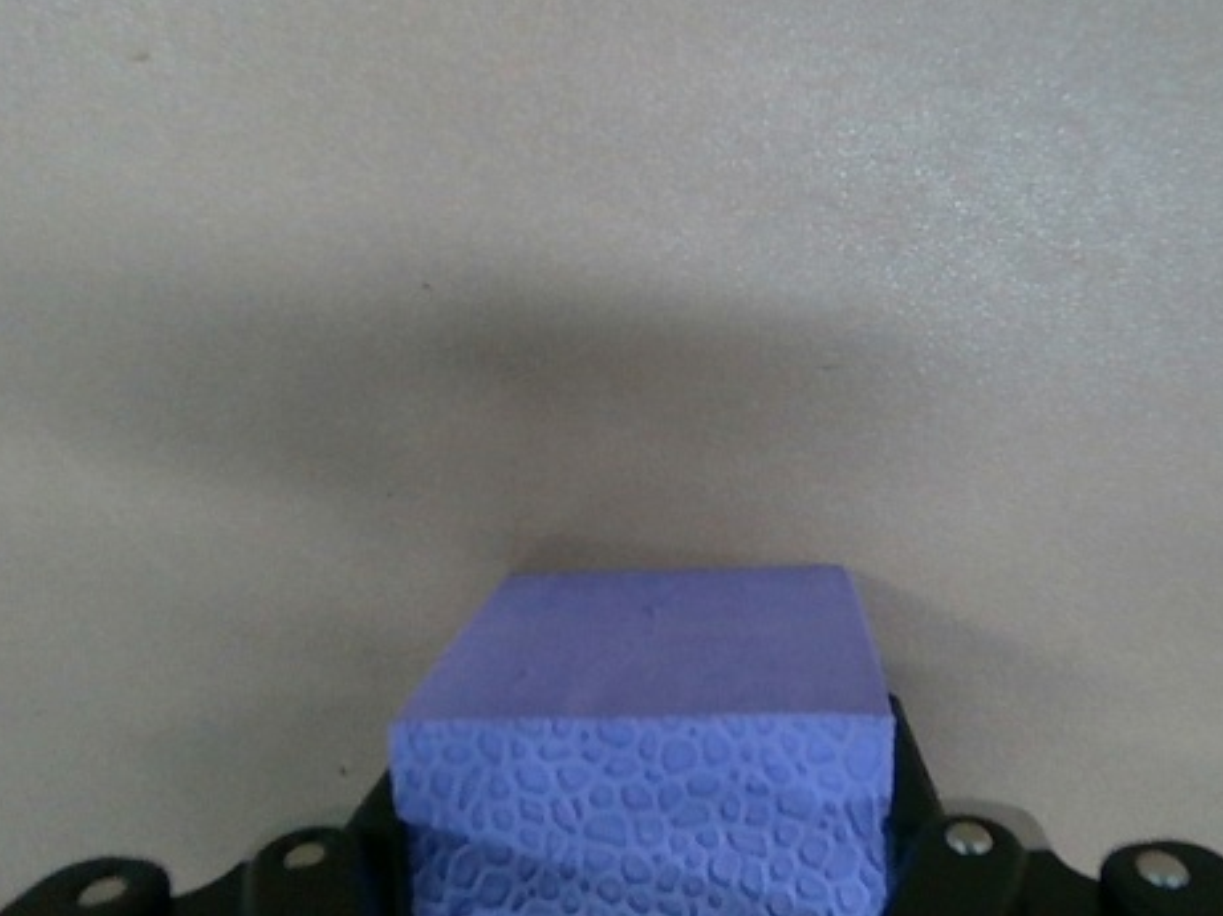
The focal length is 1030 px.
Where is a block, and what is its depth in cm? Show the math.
Position in the image: (640, 763)
Edges: (393, 784), (890, 784)
Size in the image = 890 - 393 = 497 px
Physical size: about 5.9 cm
Depth = focal length * physical size / size in the image = 1030 * 5.9 / 497 = 12.2 cm
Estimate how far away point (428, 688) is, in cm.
13.0
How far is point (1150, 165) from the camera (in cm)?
16.4
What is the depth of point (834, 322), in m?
0.167
